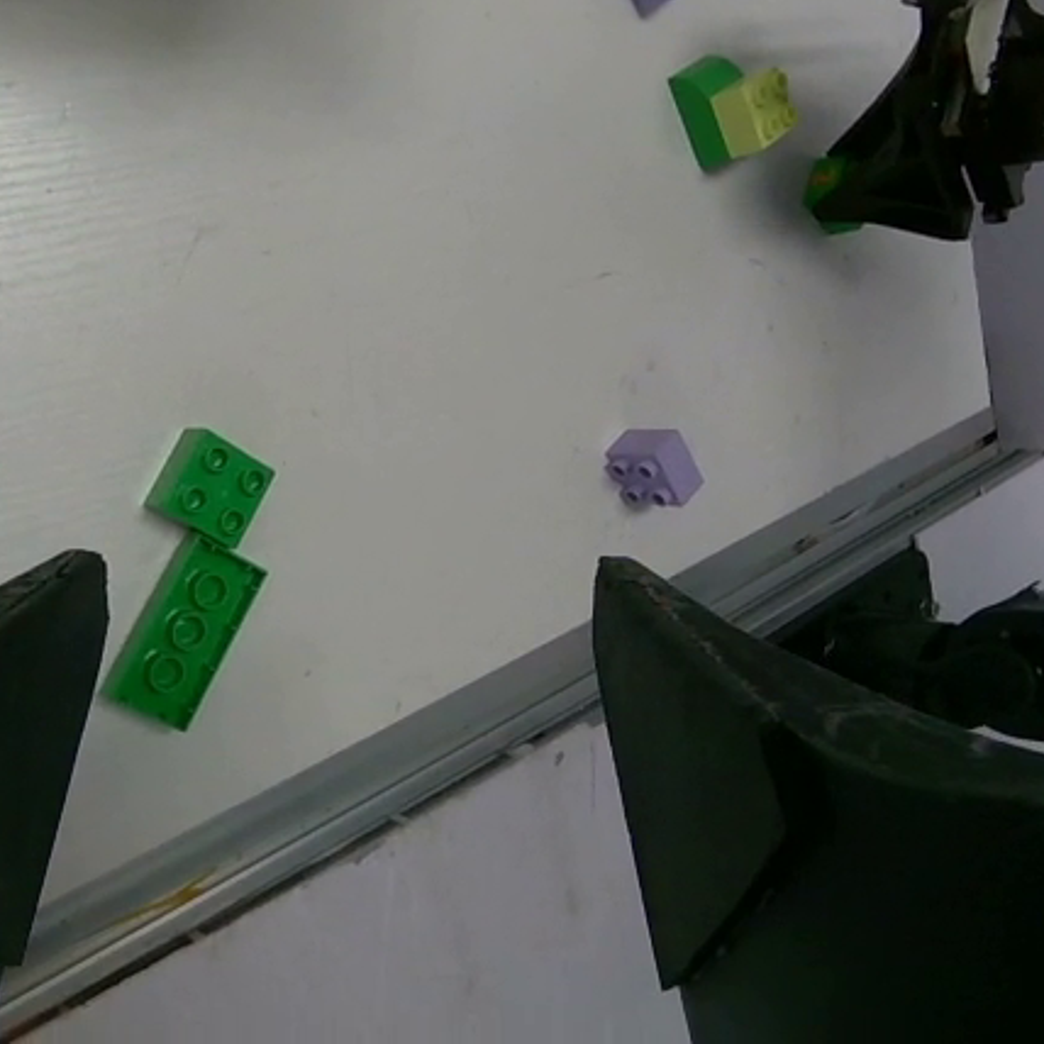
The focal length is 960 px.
To reach the purple lego at (654, 469), the green lego at (171, 654) would have to move horizontally in the image, toward the right.
Seen from the camera, the offset of the pale yellow-green lego at (757, 115) from the purple lego at (654, 469) is 5.6 centimeters to the right, 17.0 centimeters up and 1.9 centimeters forward.
Toward the pale yellow-green lego at (757, 115), the green lego at (171, 654) must move in the image in this vertical direction: up.
